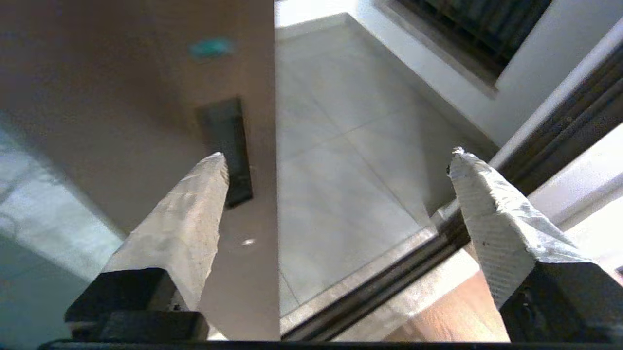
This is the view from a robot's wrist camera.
Query: Could you estimate how much farther pixel (x=353, y=81) is from the camera than pixel (x=301, y=258)? In cm, please.
Result: around 54 cm
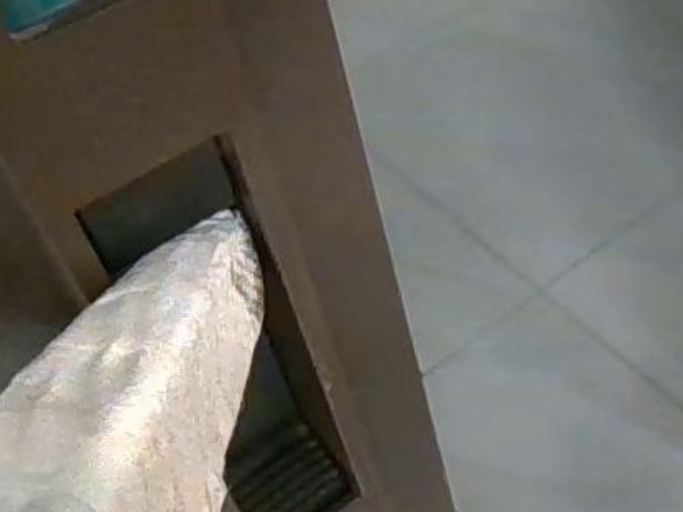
Query: Could you estimate how much farther pixel (x=664, y=18) is from the camera than pixel (x=611, y=422)? In cm, please.
Result: around 47 cm
